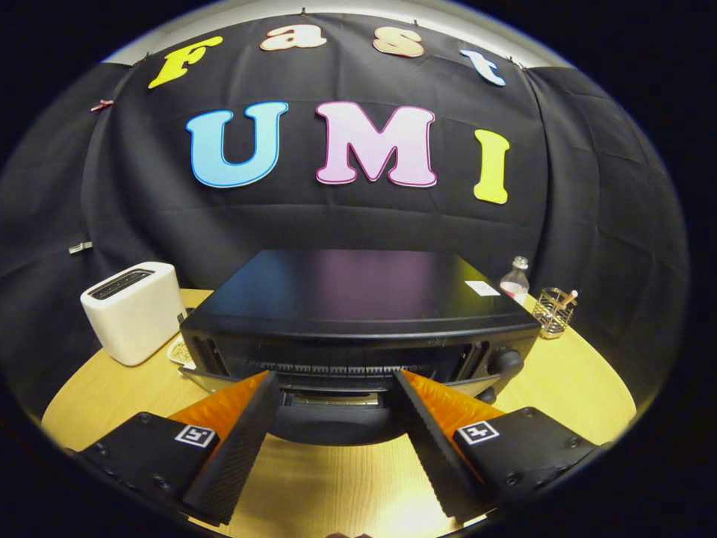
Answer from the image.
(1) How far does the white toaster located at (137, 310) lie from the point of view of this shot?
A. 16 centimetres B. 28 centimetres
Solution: B.
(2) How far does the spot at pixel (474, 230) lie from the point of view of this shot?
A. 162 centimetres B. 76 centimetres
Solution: B.
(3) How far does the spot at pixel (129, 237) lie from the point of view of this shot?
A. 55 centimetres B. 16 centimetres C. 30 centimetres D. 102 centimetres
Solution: A.
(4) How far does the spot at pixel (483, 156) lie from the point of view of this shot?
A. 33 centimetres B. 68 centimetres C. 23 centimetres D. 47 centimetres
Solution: B.
